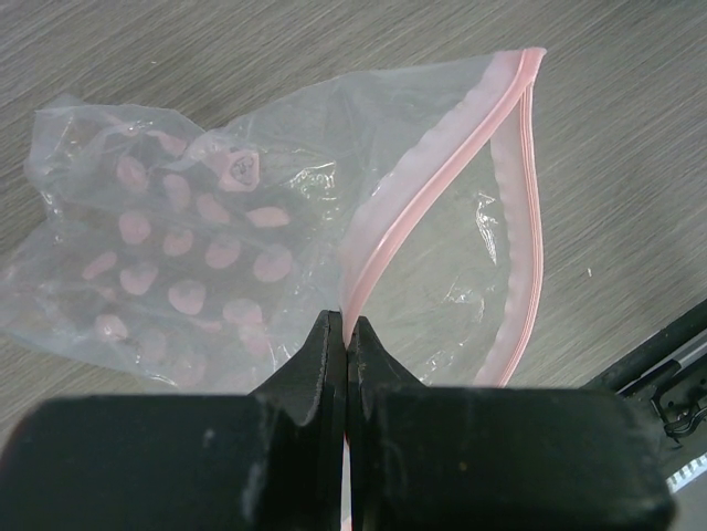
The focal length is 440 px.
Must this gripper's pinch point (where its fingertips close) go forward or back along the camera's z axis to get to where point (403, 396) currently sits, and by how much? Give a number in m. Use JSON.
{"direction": "back", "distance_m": 0.114}

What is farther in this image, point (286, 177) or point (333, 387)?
point (286, 177)

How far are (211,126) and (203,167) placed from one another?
0.104 feet

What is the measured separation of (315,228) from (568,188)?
22.9 cm

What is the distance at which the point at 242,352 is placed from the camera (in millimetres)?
361

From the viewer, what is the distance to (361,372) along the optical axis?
0.091m

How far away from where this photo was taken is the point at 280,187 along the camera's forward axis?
341 millimetres

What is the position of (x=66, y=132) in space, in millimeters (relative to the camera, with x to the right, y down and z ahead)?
(-212, -100, 315)

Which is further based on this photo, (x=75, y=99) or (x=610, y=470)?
(x=75, y=99)

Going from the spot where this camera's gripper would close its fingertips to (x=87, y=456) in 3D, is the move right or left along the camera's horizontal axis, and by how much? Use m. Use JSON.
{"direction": "left", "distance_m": 0.016}

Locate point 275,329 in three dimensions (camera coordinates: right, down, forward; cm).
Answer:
(-6.6, 5.1, 36.2)

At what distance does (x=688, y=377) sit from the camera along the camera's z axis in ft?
1.413

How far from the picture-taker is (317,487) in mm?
61

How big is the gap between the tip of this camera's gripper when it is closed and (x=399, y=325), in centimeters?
23.6

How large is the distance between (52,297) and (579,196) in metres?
0.446

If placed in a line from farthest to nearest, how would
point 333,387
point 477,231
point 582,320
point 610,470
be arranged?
1. point 582,320
2. point 477,231
3. point 333,387
4. point 610,470

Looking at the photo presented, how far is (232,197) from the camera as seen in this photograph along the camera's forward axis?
0.337 meters

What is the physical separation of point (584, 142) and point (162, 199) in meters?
0.359

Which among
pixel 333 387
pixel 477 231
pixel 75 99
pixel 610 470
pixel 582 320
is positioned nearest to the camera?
pixel 610 470

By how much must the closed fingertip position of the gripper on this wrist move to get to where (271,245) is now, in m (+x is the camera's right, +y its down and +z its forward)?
(-0.063, -0.036, 0.198)

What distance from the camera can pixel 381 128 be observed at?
352 mm

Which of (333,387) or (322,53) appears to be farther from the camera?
(322,53)

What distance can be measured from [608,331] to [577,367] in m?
0.046

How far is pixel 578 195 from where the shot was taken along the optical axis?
388 mm

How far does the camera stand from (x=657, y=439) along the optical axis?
436 mm

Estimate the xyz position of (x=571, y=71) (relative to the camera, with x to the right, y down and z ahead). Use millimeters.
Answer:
(187, -169, 369)

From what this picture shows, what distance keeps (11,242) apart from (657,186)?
21.56 inches
